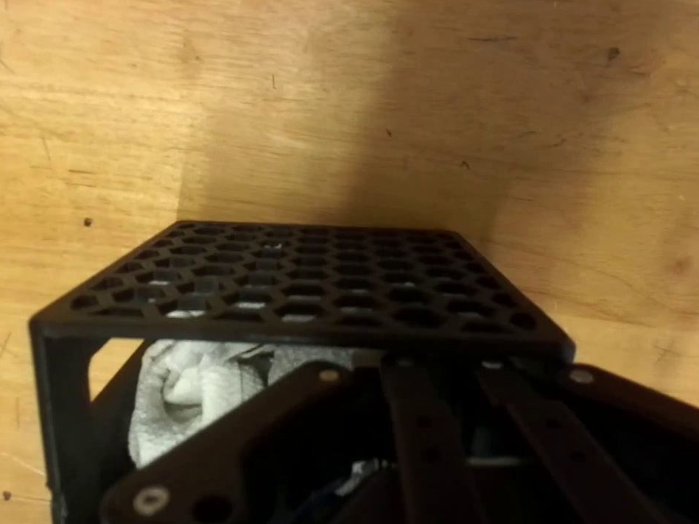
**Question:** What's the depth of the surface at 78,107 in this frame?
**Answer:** 24.0 cm

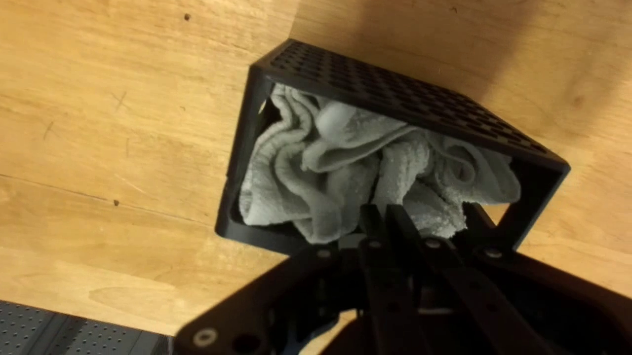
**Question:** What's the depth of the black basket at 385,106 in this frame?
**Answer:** 14.8 cm

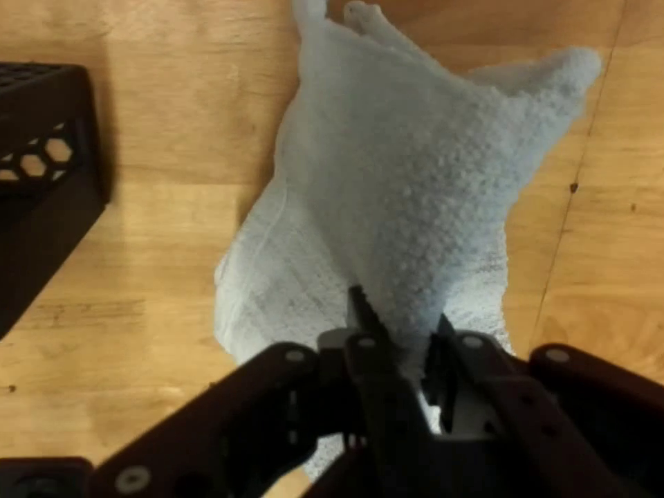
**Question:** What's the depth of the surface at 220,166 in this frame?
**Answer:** 28.5 cm

